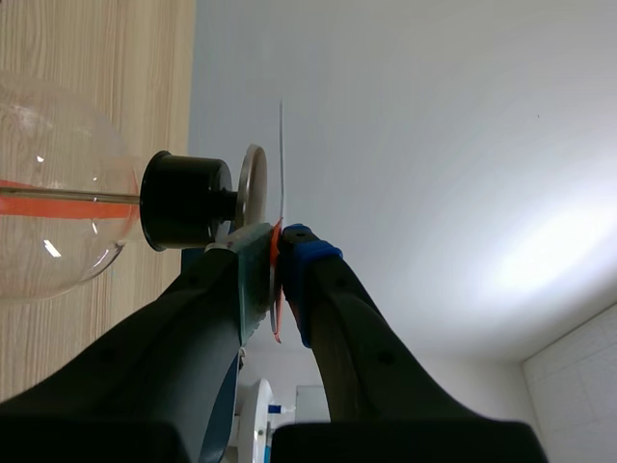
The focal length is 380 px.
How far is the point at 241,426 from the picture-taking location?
2.059 m

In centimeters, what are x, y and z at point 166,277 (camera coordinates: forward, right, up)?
(47.3, -18.6, -6.1)

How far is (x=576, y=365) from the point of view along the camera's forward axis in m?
2.104

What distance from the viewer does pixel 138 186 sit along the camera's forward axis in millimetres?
135

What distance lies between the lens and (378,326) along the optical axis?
0.248ft

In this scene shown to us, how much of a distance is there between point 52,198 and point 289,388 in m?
2.595

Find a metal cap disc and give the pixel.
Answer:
(253, 185)

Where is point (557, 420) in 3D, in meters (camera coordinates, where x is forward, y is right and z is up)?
(2.218, 1.450, -1.139)

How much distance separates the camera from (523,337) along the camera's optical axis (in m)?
2.273

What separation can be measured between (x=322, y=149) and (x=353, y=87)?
0.234 meters

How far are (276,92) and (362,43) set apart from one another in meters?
0.271

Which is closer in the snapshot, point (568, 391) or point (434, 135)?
point (434, 135)

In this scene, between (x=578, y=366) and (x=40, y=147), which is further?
(x=578, y=366)

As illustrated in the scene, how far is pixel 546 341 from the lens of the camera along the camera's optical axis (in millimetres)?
2305

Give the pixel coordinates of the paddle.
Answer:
[282, 164]

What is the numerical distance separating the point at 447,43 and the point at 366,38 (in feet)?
0.680

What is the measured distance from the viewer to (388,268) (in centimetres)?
174.4

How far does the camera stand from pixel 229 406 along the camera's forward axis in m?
0.608

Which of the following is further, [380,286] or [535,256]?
[380,286]
